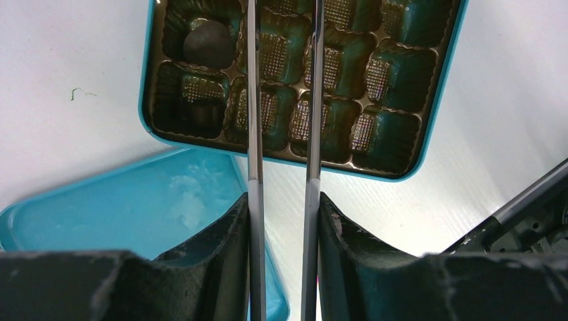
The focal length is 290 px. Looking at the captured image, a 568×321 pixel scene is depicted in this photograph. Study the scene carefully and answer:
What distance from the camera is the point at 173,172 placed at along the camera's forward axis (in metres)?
0.23

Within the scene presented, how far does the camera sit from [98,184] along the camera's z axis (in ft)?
0.74

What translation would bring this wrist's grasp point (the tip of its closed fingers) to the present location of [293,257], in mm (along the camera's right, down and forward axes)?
(6, 68, 112)

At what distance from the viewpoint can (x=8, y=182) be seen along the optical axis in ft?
0.71

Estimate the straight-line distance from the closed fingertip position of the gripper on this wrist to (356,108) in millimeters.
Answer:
88

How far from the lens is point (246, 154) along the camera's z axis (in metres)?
0.19

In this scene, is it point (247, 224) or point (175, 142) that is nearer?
point (247, 224)

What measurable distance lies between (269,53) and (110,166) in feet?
0.50

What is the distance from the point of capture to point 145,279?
0.04 metres

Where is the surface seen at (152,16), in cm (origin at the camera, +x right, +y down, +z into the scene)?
(-7.7, -8.2, 16.2)

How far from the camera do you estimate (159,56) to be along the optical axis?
0.17 m

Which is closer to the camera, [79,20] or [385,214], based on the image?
[79,20]

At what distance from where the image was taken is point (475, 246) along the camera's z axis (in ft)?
0.92

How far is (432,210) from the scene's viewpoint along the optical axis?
0.27 meters

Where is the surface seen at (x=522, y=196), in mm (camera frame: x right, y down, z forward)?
(228, 34, 278)

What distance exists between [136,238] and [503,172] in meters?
0.33

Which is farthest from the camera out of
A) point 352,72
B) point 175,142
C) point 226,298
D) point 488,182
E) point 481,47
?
point 488,182

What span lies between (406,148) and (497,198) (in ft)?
0.50

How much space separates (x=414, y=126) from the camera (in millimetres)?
191

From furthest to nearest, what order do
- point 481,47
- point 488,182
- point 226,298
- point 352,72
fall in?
1. point 488,182
2. point 481,47
3. point 352,72
4. point 226,298

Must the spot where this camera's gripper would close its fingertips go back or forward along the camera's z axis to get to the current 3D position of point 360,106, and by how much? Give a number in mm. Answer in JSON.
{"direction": "forward", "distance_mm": 48}

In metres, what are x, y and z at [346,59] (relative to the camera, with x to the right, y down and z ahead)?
(0.040, -0.071, 0.200)

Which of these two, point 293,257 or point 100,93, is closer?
point 100,93

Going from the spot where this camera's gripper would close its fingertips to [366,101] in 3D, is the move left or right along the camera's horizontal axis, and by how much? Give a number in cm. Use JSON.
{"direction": "right", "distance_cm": 5.5}

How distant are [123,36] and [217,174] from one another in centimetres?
12.2

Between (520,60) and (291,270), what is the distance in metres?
0.28

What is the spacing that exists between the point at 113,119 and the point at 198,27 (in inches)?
3.85
